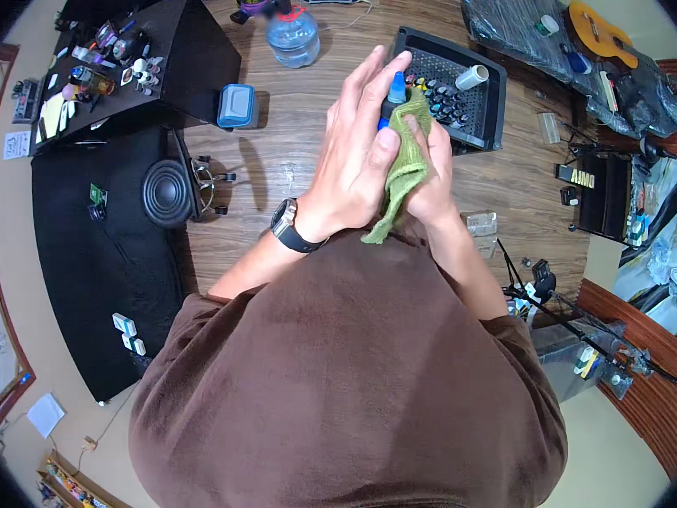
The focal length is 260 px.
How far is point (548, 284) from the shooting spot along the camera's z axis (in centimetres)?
153.8

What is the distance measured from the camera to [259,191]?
134.0 centimetres

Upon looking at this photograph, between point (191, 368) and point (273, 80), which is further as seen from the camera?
point (273, 80)

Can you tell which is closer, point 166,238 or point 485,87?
point 485,87

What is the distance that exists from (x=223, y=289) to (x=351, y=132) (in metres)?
0.242

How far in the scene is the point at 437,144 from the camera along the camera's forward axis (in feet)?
0.652

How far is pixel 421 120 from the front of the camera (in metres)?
0.182

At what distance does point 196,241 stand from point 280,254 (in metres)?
1.387

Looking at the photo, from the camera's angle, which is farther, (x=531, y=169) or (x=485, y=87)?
(x=531, y=169)

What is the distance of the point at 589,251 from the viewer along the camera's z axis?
1477 mm

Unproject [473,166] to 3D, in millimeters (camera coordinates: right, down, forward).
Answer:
(826, -537, 1381)

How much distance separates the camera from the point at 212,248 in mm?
1415

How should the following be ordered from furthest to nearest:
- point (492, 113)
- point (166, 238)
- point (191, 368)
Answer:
1. point (166, 238)
2. point (492, 113)
3. point (191, 368)

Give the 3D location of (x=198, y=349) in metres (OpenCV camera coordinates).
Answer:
(-0.116, 0.079, 0.184)

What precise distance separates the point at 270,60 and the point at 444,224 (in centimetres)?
149.3

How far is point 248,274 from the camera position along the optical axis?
0.292 metres

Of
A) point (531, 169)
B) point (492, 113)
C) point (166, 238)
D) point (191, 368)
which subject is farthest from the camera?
point (531, 169)

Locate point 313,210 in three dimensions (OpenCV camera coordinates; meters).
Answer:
(-0.025, -0.042, 0.249)

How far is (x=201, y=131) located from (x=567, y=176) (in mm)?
2451

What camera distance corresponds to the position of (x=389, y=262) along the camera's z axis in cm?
32.3

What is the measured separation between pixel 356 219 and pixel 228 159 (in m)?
1.306

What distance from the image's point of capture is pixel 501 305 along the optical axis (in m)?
0.326

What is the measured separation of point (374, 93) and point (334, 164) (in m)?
0.072
